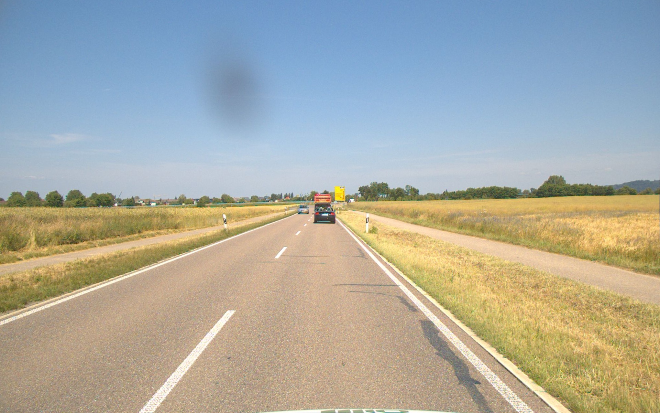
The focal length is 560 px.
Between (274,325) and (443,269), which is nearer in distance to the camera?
(274,325)

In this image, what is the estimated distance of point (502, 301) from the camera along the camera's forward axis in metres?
8.59

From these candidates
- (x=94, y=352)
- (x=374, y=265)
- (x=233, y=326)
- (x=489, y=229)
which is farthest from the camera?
(x=489, y=229)

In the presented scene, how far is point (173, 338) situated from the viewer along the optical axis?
20.7 feet

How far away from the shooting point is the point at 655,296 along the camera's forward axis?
10020mm

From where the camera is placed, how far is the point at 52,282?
33.2 ft

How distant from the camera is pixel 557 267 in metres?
14.6

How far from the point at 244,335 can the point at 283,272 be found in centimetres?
609

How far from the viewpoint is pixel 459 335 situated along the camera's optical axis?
669cm

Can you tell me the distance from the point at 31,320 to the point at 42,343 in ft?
4.99

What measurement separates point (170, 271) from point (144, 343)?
22.2ft

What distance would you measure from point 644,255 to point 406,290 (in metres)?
9.57

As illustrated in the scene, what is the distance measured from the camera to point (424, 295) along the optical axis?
31.7 ft

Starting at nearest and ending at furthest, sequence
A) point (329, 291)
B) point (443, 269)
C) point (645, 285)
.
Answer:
1. point (329, 291)
2. point (645, 285)
3. point (443, 269)

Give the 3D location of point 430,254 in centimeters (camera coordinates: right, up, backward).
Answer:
(294, -150, -1714)

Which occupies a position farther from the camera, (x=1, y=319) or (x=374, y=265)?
(x=374, y=265)

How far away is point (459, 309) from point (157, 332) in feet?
13.6

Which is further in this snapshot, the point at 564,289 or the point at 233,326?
the point at 564,289

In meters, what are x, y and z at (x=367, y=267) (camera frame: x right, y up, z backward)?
(0.81, -1.51, -13.72)

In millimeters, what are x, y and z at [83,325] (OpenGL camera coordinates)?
(-3171, -1465, -6981)

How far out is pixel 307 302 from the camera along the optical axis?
861cm

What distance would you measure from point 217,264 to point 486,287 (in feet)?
23.1

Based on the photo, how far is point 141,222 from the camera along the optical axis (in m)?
36.3
